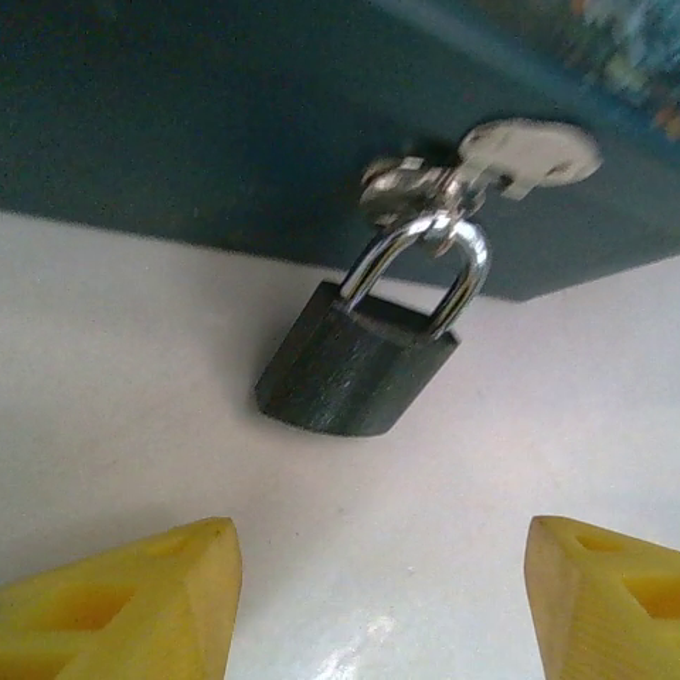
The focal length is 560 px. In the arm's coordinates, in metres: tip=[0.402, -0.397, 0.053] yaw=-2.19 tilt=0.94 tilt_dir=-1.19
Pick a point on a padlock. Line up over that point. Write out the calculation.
Padlock: pixel (357, 361)
Spot straight below the gripper: (303, 534)
Gap right in the image ≈ -0.004 m
Gap up in the image ≈ 0.032 m
Image right, in the arm's axes = (cos(yaw), sin(yaw)) = (cos(-2.19), sin(-2.19)) = (-0.580, -0.814)
Image up, in the arm's axes = (-sin(yaw), cos(yaw)) = (0.814, -0.580)
Move = gap right × image right + gap up × image up = -0.004 × (-0.580, -0.814) + 0.032 × (0.814, -0.580) = (0.028, -0.015) m
Goal = tip + move = (0.402, -0.397) + (0.028, -0.015) = (0.430, -0.412) m
Length of the move = √(0.028² + (-0.015)²) = 0.032 m
Lined up before moving (within 0.02 m)? 0.032 ≥ 0.02, so no
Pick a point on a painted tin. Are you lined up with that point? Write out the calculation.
Painted tin: pixel (133, 128)
Spot straight below the gripper: (303, 534)
Gap right in the image ≈ -0.049 m
Gap up in the image ≈ 0.052 m
Image right, in the arm's axes = (cos(yaw), sin(yaw)) = (cos(-2.19), sin(-2.19)) = (-0.580, -0.814)
Image up, in the arm's axes = (-sin(yaw), cos(yaw)) = (0.814, -0.580)
Move = gap right × image right + gap up × image up = -0.049 × (-0.580, -0.814) + 0.052 × (0.814, -0.580) = (0.071, 0.010) m
Goal = tip + move = (0.402, -0.397) + (0.071, 0.010) = (0.473, -0.387) m
Length of the move = √(0.071² + 0.010²) = 0.072 m
Lined up (within 0.02 m)? 0.072 ≥ 0.02, so no
